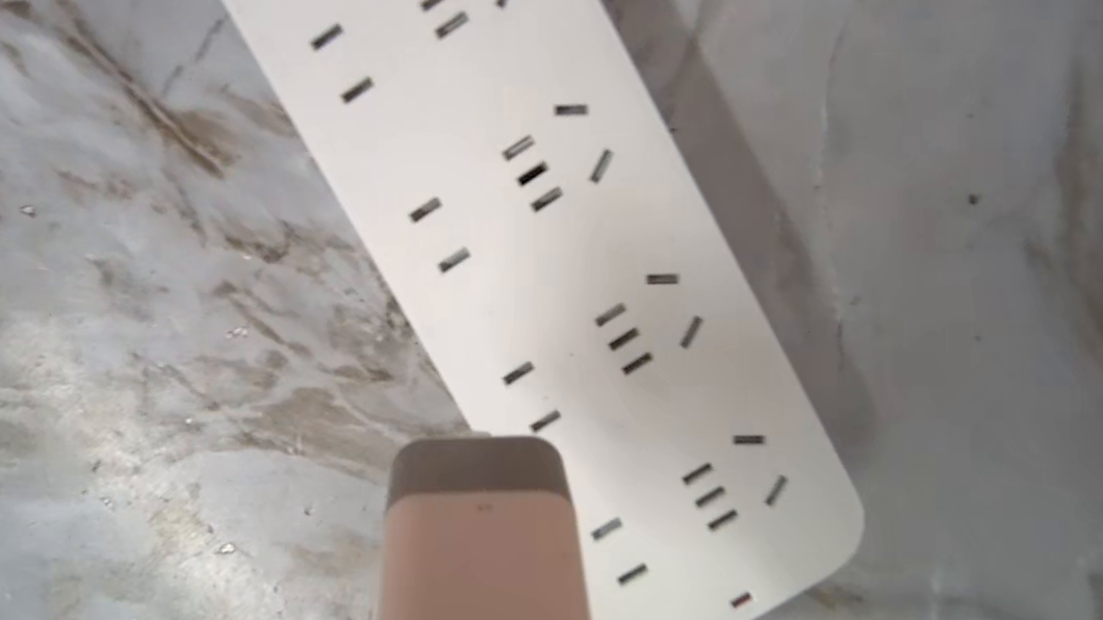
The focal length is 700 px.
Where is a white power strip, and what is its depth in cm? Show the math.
Position in the image: (476, 152)
Edge pixels: (360, 238), (640, 76)
Size in pixels = √((640 - 360)² + (238 - 76)²) = 323 px
True size ≈ 7.3 cm
Depth = focal length · true size / size in pixels = 700 · 7.3 / 323 = 15.8 cm
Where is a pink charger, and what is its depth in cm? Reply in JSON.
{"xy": [484, 617], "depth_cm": 7.5}
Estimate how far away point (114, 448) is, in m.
0.199
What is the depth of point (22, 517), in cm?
20.2
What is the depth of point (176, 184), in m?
0.190
